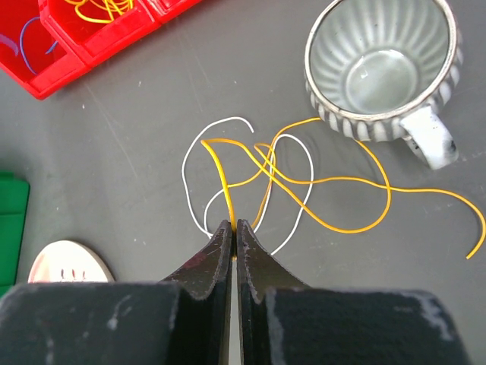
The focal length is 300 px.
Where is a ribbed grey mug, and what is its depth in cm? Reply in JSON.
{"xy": [385, 58], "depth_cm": 24.1}
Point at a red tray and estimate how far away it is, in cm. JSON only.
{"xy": [86, 43], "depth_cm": 35.3}
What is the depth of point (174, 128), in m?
0.348
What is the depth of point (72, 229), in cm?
43.5
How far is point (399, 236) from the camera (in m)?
0.239
